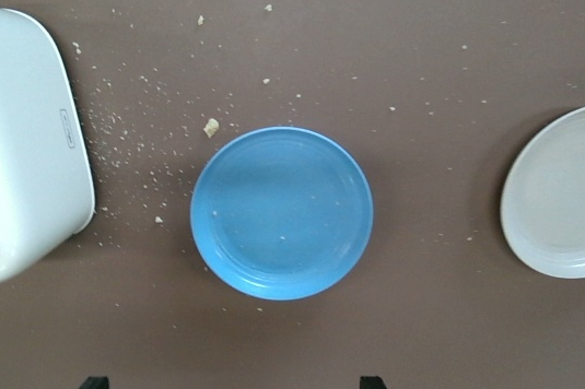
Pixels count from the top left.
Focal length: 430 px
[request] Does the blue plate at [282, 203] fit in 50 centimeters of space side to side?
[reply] Yes.
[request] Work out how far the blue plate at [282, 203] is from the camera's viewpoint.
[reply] 47.7 centimeters from the camera.
